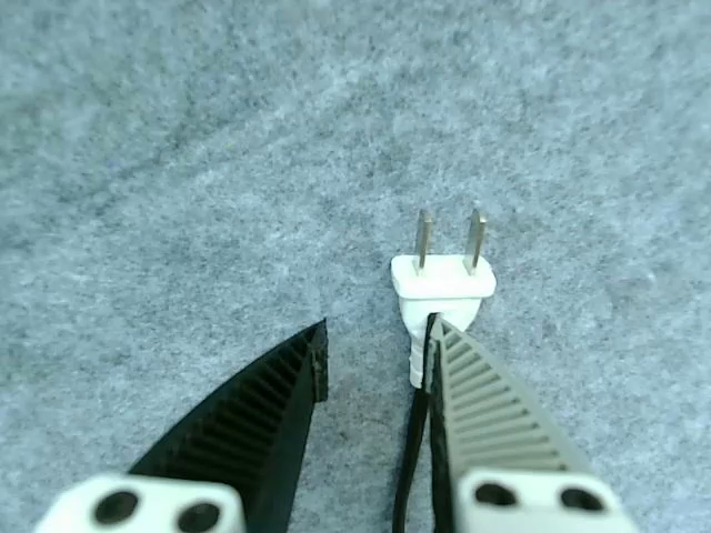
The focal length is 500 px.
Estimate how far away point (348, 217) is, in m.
0.12
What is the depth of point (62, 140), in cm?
10.1
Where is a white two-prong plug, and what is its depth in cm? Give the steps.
Pixel: (448, 285)
Opposite edges: (399, 302), (494, 285)
Size in the image = sqrt((494 - 399)**2 + (302 - 285)**2) = 97 px
True size ~ 2.3 cm
Depth = focal length * true size / size in the image = 500 * 2.3 / 97 = 11.9 cm
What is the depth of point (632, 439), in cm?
16.5
